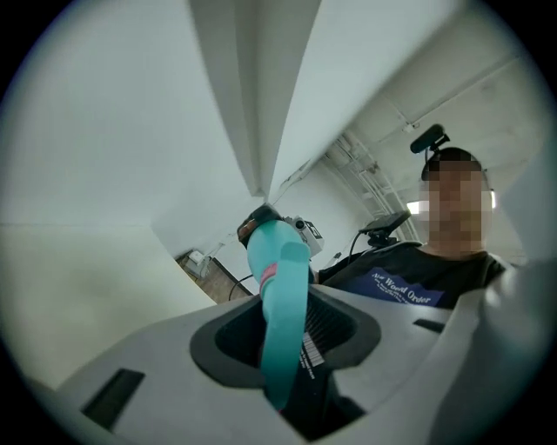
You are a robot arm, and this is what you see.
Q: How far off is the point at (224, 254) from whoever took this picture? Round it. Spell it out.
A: two hundred thirty-one centimetres
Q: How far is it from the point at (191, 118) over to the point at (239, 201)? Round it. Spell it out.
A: one hundred thirteen centimetres
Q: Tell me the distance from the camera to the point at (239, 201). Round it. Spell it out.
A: one hundred thirty-nine centimetres
